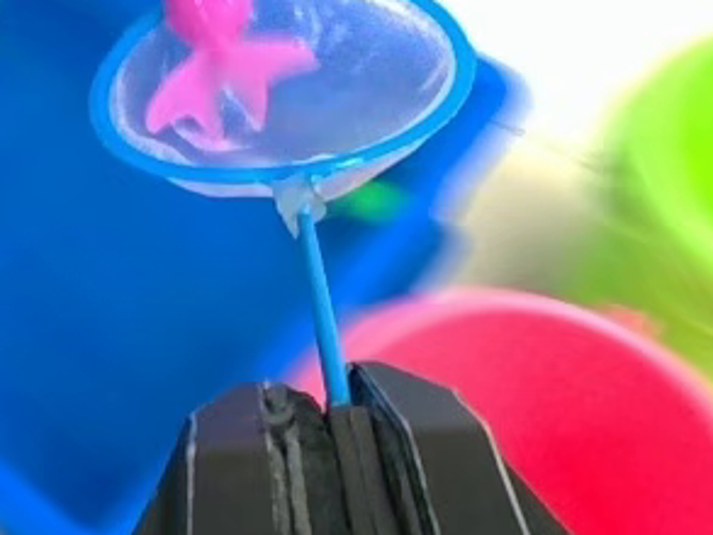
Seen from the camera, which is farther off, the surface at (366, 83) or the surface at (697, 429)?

surface at (697, 429)

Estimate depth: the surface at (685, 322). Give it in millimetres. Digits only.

270

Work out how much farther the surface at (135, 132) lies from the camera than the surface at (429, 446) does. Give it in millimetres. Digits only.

111

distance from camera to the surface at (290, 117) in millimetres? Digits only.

185

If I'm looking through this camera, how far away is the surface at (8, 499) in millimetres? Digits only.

206

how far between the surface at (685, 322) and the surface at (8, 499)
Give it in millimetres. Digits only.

183

